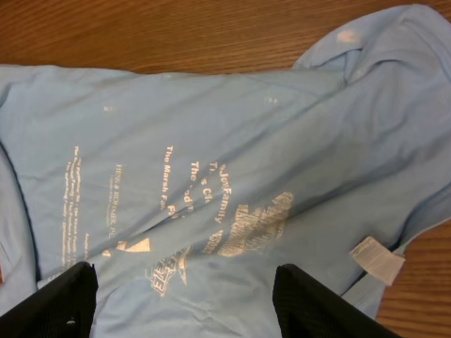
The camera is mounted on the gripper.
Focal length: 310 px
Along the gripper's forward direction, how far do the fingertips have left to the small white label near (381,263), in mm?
142 mm
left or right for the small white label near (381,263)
right
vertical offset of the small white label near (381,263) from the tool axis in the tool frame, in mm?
down: 121 mm
